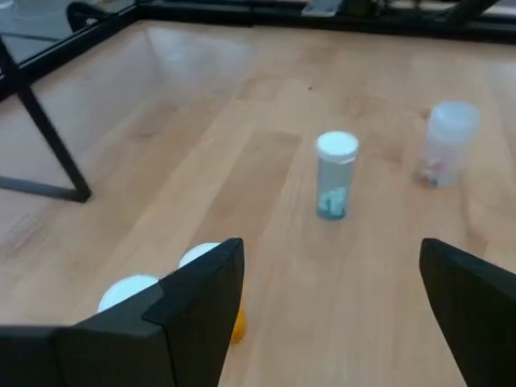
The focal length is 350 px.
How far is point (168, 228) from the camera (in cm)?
25.1
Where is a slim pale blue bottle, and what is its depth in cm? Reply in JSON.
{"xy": [334, 175], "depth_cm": 22.5}
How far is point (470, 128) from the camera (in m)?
0.24
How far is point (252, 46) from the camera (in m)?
0.49
